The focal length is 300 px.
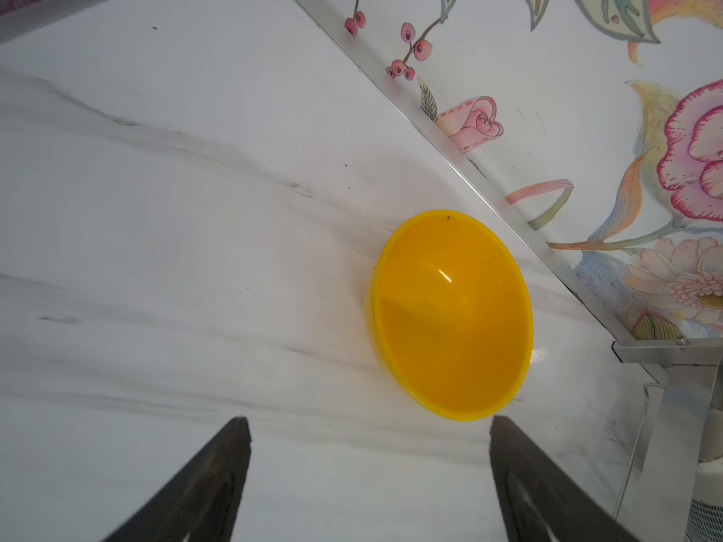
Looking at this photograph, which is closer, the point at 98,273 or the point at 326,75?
the point at 98,273

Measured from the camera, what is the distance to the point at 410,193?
25.2cm

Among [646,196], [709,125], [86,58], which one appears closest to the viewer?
[86,58]

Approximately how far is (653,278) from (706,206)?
8.8cm

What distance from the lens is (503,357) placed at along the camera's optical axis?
19.0 centimetres

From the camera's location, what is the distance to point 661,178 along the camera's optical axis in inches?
9.42

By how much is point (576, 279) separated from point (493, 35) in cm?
25.7

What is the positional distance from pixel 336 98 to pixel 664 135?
0.829 feet

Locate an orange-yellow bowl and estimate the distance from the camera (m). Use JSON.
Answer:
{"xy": [453, 314], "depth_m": 0.218}

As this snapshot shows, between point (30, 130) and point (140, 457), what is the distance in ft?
0.55

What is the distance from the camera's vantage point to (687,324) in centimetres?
31.5

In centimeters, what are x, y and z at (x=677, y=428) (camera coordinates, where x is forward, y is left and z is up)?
(22.8, -24.3, -11.3)

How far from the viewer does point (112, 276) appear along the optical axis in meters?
0.16

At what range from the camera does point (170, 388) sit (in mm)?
163

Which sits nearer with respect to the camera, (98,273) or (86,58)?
(98,273)

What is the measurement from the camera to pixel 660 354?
27.2 cm

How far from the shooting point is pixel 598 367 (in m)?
0.29

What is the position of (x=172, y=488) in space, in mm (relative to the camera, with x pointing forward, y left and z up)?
(69, 41, -44)
